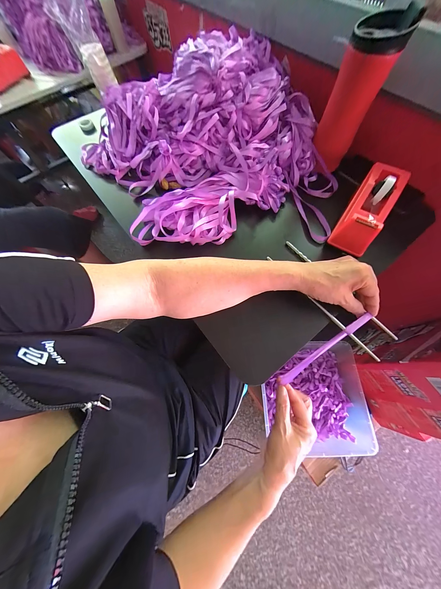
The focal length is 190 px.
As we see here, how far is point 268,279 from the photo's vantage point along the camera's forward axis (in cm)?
26.9

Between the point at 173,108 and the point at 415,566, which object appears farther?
the point at 415,566

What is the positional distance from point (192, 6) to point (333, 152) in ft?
2.561

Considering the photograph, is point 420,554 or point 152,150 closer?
point 152,150

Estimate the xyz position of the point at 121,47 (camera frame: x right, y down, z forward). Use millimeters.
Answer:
(-472, -1172, 904)

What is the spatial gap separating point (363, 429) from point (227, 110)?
92.4 centimetres

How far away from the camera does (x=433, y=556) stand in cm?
75.5

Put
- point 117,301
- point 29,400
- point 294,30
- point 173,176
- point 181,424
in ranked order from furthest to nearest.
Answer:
1. point 294,30
2. point 173,176
3. point 181,424
4. point 117,301
5. point 29,400

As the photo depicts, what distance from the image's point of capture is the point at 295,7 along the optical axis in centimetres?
45.3

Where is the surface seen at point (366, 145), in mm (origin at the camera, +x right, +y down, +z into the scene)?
(316, -322, 411)

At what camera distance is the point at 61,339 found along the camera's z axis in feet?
0.684

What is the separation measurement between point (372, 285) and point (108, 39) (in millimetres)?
1358

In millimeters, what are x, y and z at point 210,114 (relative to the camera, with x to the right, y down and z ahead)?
(-20, -351, 371)

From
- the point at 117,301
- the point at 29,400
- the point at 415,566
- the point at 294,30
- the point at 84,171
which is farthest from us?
the point at 415,566

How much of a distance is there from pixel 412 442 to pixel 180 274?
134.9cm

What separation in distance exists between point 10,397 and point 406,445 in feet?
4.613

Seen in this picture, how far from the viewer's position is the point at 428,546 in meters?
0.767

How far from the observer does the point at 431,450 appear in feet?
2.881

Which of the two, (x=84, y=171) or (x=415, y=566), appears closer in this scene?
(x=84, y=171)

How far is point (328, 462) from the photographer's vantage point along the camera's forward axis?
62.5cm

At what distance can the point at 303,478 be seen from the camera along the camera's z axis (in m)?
0.823

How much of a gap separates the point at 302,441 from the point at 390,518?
3.523 ft

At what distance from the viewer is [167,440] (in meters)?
0.265
